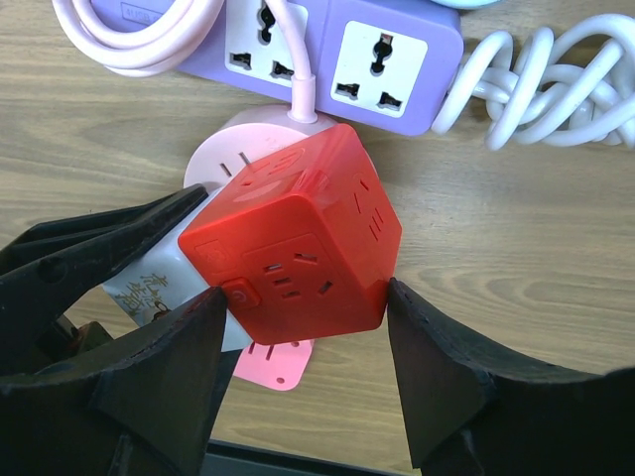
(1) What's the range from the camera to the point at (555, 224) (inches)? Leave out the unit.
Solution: 8.6
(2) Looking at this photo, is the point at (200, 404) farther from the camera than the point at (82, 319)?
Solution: no
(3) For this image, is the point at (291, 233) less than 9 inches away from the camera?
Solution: yes
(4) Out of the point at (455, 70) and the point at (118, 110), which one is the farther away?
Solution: point at (118, 110)
